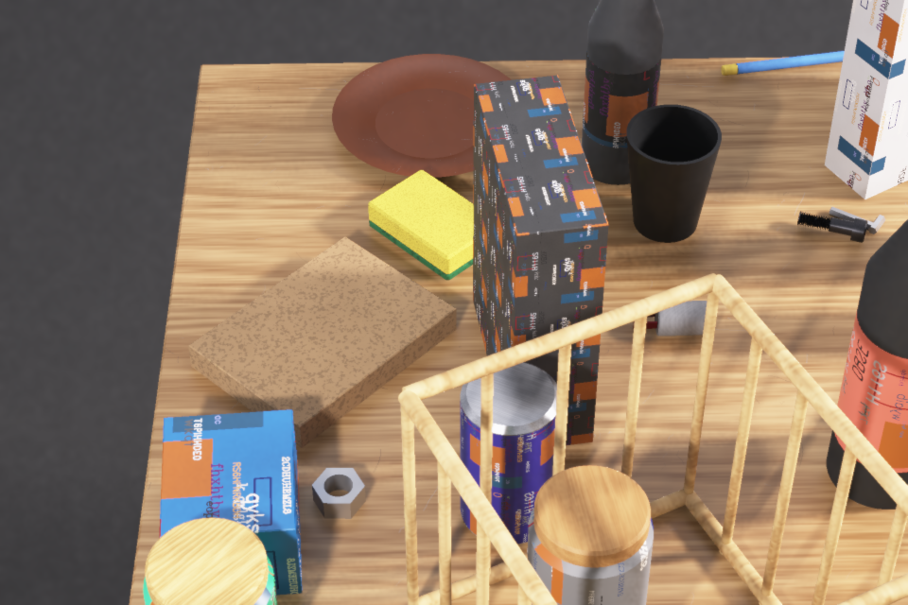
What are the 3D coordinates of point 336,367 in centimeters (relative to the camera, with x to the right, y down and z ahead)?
(-8.7, 4.8, 137.7)

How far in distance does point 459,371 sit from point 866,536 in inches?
14.19

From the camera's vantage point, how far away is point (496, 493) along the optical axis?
4.089 ft

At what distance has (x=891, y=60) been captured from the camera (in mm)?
1444

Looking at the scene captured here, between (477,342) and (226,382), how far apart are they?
193 millimetres

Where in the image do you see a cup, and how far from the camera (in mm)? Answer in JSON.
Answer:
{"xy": [670, 184], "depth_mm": 1453}

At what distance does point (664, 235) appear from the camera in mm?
1501

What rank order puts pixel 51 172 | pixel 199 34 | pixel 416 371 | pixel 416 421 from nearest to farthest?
pixel 416 421 < pixel 416 371 < pixel 51 172 < pixel 199 34

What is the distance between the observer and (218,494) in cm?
123.2

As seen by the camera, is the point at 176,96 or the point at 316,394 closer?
the point at 316,394

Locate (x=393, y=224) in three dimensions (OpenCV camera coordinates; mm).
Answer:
(-48, -62, 1492)

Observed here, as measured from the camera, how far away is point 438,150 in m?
1.585

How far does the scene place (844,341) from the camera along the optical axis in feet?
4.681

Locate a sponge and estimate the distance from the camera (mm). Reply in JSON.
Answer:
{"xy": [427, 223], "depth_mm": 1486}

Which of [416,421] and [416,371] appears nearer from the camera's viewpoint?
[416,421]

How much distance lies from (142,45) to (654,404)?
201.7 centimetres

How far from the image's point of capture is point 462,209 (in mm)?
1498

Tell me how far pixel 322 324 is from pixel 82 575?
1.113 metres

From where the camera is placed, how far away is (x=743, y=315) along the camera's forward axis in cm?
113.7
